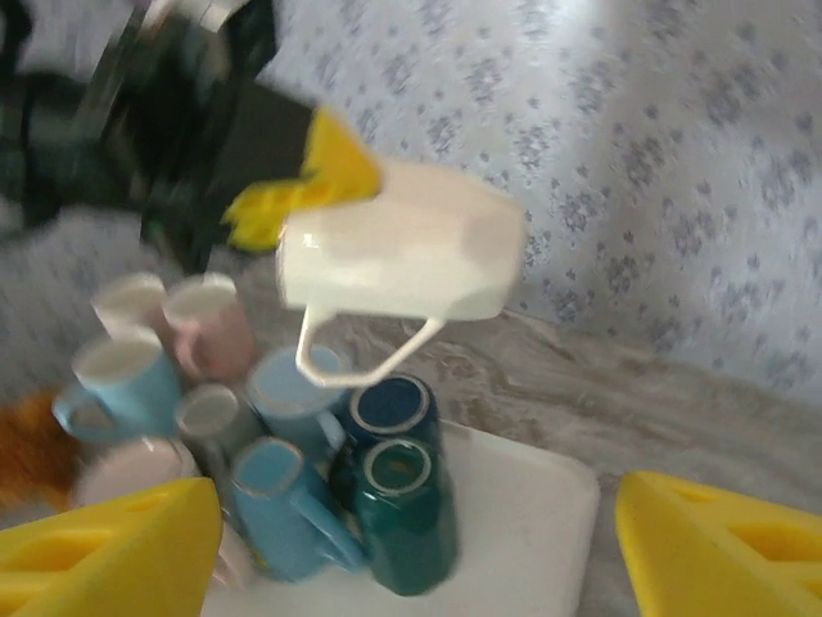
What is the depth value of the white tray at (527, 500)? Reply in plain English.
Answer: 45.2 centimetres or so.
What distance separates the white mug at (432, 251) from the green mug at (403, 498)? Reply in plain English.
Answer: Around 19.9 centimetres.
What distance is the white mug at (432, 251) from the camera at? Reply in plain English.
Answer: Looks like 22.1 centimetres.
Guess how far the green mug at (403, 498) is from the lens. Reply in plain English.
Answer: I'd estimate 34.4 centimetres.
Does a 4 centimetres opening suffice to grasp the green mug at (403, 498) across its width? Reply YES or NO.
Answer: NO
